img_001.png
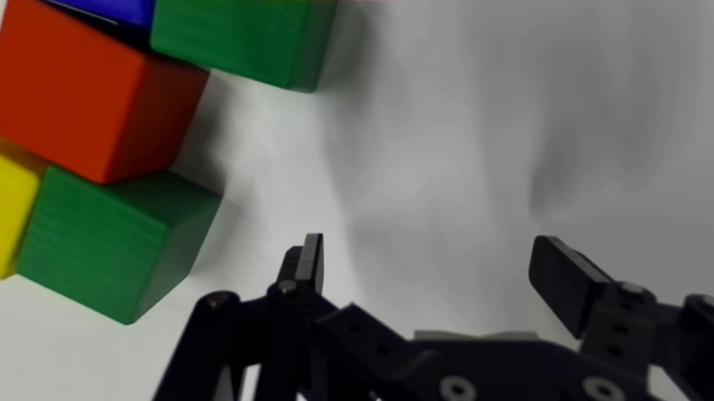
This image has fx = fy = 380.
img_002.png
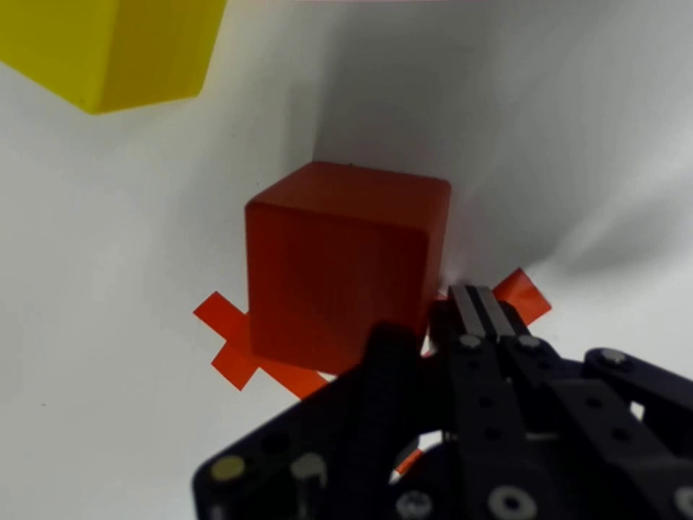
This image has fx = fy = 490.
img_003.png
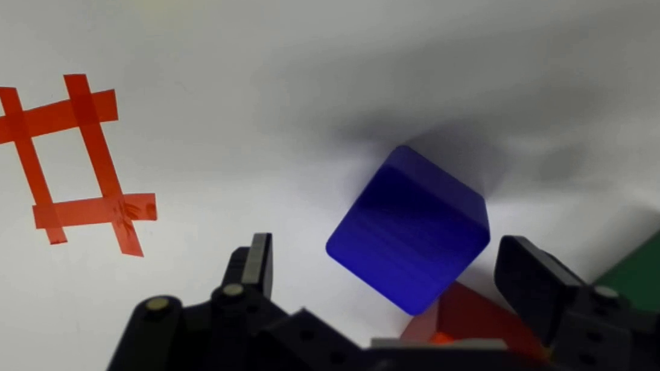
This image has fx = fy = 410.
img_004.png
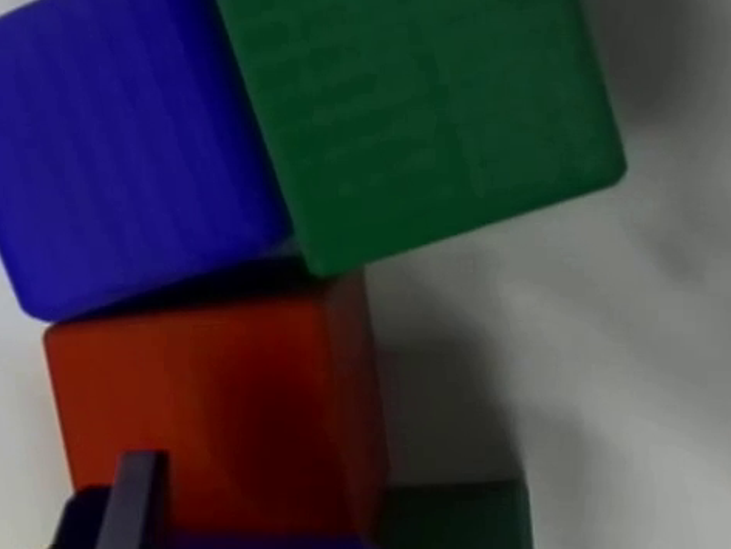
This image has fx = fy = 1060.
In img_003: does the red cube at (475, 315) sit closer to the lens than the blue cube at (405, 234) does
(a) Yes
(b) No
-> b
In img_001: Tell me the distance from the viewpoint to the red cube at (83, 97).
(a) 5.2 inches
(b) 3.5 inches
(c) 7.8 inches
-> a
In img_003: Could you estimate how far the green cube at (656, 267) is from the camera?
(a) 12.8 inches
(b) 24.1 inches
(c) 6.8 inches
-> c
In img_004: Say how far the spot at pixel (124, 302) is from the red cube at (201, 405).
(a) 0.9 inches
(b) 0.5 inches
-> a
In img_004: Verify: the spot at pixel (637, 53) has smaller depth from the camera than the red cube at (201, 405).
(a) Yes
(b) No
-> b
